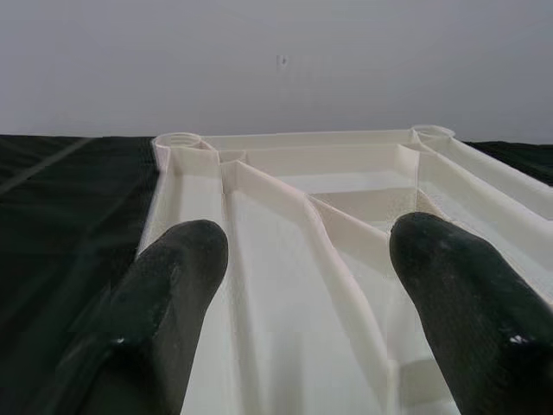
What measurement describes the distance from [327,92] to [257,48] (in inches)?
4.72

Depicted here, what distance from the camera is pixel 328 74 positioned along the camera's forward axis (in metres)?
0.515

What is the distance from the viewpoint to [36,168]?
399mm

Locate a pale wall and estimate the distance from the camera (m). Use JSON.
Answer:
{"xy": [276, 60], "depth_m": 0.503}

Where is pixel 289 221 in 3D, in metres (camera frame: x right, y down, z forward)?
(0.009, 0.012, 0.295)

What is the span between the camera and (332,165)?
0.421 m

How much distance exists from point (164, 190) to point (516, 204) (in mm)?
330

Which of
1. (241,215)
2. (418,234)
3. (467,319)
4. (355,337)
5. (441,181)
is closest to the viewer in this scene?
(467,319)

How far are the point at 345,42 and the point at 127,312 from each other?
20.34 inches

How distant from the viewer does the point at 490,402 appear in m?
0.060

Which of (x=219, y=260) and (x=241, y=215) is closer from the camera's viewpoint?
(x=219, y=260)

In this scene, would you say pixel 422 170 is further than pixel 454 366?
Yes

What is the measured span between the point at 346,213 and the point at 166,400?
23.8 centimetres

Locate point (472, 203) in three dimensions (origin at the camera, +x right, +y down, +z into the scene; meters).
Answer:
(0.196, -0.003, 0.358)

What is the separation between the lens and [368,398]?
0.159 meters

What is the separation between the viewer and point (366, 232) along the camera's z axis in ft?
0.894

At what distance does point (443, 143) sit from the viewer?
1.503ft

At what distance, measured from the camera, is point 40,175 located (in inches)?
14.91
